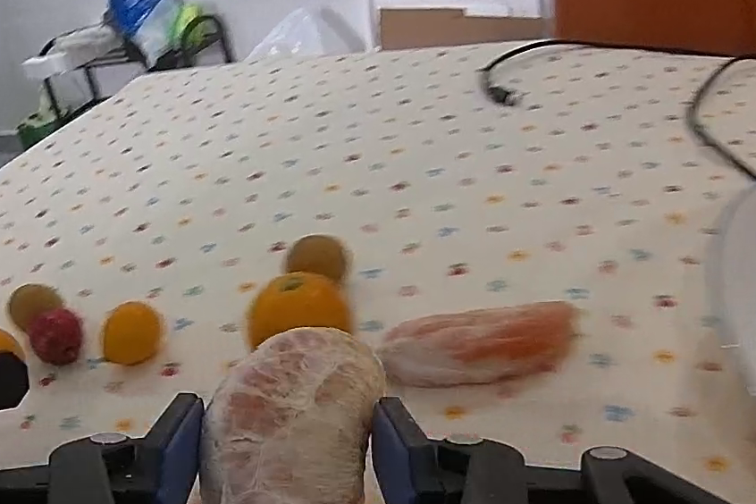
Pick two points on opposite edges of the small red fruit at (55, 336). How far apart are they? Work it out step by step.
Physical size ≈ 2.4 cm
Edge pixels: (55, 309), (55, 365)
Size in pixels = 365 - 309 = 56 px
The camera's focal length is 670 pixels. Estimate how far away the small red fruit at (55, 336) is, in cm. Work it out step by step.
Distance from the camera = focal length · physical size / size in pixels = 670 · 2.4 / 56 = 28.7 cm
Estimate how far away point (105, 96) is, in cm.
230.1
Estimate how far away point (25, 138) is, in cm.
223.6
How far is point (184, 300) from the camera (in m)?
0.301
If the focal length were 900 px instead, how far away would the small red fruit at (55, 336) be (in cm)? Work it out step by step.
Distance from the camera = focal length · physical size / size in pixels = 900 · 2.4 / 56 = 38.6 cm
